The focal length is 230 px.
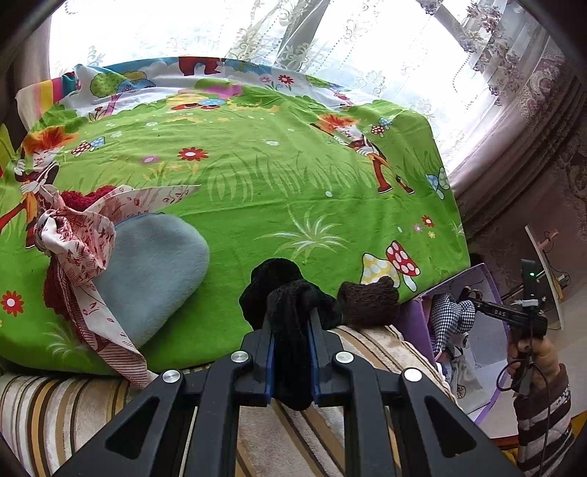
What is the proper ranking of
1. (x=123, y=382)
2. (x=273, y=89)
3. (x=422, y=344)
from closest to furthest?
(x=123, y=382) < (x=422, y=344) < (x=273, y=89)

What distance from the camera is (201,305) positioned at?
169 mm

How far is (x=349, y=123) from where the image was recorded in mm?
456

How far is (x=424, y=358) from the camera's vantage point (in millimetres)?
165

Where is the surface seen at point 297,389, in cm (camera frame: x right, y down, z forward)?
(0.3, 5.9, 8.5)

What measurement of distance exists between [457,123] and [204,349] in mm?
1239

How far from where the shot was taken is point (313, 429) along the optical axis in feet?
0.327

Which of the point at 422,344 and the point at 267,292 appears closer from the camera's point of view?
the point at 267,292

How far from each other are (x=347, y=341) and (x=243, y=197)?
0.596 feet

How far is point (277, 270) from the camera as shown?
12.2 centimetres

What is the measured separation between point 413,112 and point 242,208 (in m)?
0.508

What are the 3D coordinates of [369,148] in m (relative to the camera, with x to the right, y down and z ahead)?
(0.162, -0.213, 0.405)

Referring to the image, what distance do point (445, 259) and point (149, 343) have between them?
41.2 cm

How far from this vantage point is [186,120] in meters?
0.302

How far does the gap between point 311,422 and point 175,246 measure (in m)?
0.151

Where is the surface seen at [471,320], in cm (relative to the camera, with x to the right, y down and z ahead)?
(26.2, 9.5, 23.5)

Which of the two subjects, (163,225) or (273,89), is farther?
(273,89)

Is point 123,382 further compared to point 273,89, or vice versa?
point 273,89

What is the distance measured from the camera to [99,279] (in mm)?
105

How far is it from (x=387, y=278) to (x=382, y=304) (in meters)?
0.029

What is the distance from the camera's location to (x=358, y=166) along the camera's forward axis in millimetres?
371

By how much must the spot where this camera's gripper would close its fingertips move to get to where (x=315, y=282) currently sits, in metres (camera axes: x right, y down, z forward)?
(0.025, -0.007, 0.085)

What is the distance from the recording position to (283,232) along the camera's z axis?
0.235m

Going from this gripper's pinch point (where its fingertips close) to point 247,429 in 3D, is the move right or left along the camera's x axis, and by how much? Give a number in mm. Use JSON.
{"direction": "left", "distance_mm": 23}

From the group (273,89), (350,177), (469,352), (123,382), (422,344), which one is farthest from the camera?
(273,89)

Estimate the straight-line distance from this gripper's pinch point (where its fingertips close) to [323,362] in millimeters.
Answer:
60

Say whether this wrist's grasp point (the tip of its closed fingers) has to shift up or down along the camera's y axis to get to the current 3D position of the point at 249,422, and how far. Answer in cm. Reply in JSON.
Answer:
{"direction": "down", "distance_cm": 6.1}
